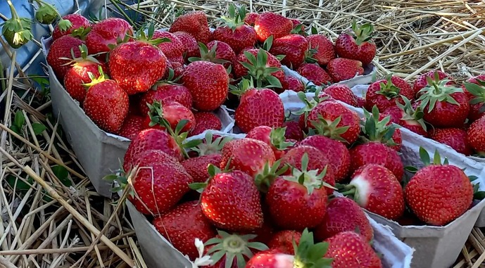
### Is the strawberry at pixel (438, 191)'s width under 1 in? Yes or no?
No

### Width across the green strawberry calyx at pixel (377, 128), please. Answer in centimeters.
2.8 cm, roughly.

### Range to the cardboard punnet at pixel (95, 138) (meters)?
About 0.554 m from the camera.

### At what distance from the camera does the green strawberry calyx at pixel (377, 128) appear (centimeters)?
54.9 cm, roughly.

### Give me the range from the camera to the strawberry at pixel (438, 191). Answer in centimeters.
Maybe 50.0 cm.

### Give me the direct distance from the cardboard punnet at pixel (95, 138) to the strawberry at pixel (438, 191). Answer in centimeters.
Straight line: 22.3 cm.

